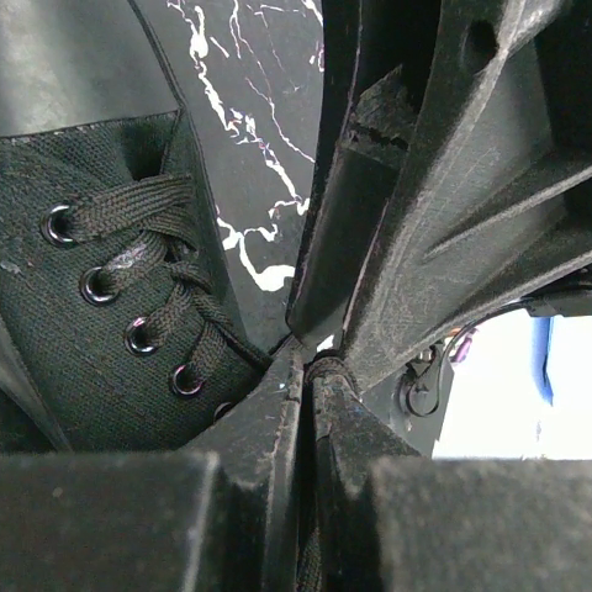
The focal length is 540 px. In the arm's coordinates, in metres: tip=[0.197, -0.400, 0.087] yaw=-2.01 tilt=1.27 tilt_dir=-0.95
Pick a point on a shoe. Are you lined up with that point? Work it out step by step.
Shoe: at (42, 185)
Going straight down, the gripper lands at: (306, 364)
Offset right in the picture ≈ -0.065 m
Offset up in the picture ≈ 0.038 m
Picture right, in the arm's axes = (cos(yaw), sin(yaw)) = (cos(-2.01), sin(-2.01)) = (-0.425, -0.905)
Picture up, in the arm's axes = (-sin(yaw), cos(yaw)) = (0.905, -0.425)
Move = offset right × picture right + offset up × picture up = -0.065 × (-0.425, -0.905) + 0.038 × (0.905, -0.425) = (0.062, 0.043) m
Target = tip + move = (0.197, -0.400) + (0.062, 0.043) = (0.259, -0.357) m
Distance to move = √(0.062² + 0.043²) = 0.075 m
Lined up (within 0.02 m)? 0.075 ≥ 0.02, so no
